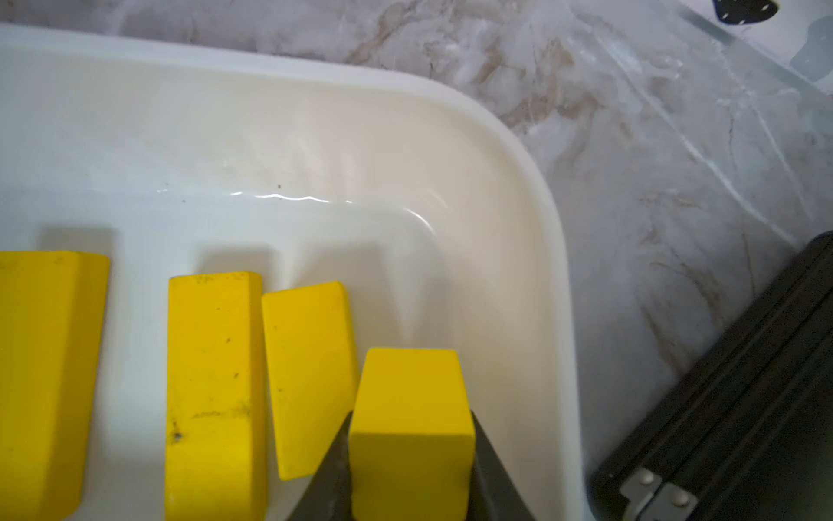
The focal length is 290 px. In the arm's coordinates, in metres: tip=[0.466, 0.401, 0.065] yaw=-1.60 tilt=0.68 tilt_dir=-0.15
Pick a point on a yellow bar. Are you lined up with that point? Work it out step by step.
Yellow bar: at (310, 348)
Going straight down, the gripper lands at: (412, 425)
Gap right in the image ≈ -0.035 m
Gap up in the image ≈ 0.022 m
Image right, in the arm's axes = (cos(yaw), sin(yaw)) = (cos(-1.60), sin(-1.60)) = (-0.029, -1.000)
Image up, in the arm's axes = (-sin(yaw), cos(yaw)) = (1.000, -0.029)
Move = gap right × image right + gap up × image up = -0.035 × (-0.029, -1.000) + 0.022 × (1.000, -0.029) = (0.023, 0.034) m
New position = tip + move = (0.466, 0.401) + (0.023, 0.034) = (0.489, 0.435) m
Distance to move = √(0.023² + 0.034²) = 0.041 m
Lined up (within 0.02 m)? 0.041 ≥ 0.02, so no
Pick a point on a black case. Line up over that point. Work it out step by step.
Black case: at (730, 451)
Going straight down, the gripper lands at: (412, 425)
Gap right in the image ≈ 0.119 m
Gap up in the image ≈ -0.012 m
Image right, in the arm's axes = (cos(yaw), sin(yaw)) = (cos(-1.60), sin(-1.60)) = (-0.029, -1.000)
Image up, in the arm's axes = (-sin(yaw), cos(yaw)) = (1.000, -0.029)
Move = gap right × image right + gap up × image up = 0.119 × (-0.029, -1.000) + (-0.012) × (1.000, -0.029) = (-0.015, -0.119) m
New position = tip + move = (0.466, 0.401) + (-0.015, -0.119) = (0.451, 0.282) m
Distance to move = √((-0.015)² + (-0.119)²) = 0.120 m
Lined up before moving (within 0.02 m)? 0.120 ≥ 0.02, so no
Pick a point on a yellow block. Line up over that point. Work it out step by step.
Yellow block: at (73, 272)
Going straight down, the gripper lands at: (412, 425)
Gap right in the image ≈ -0.119 m
Gap up in the image ≈ 0.046 m
Image right, in the arm's axes = (cos(yaw), sin(yaw)) = (cos(-1.60), sin(-1.60)) = (-0.029, -1.000)
Image up, in the arm's axes = (-sin(yaw), cos(yaw)) = (1.000, -0.029)
Move = gap right × image right + gap up × image up = -0.119 × (-0.029, -1.000) + 0.046 × (1.000, -0.029) = (0.049, 0.118) m
New position = tip + move = (0.466, 0.401) + (0.049, 0.118) = (0.515, 0.519) m
Distance to move = √(0.049² + 0.118²) = 0.128 m
Lined up before moving (within 0.02 m)? 0.128 ≥ 0.02, so no
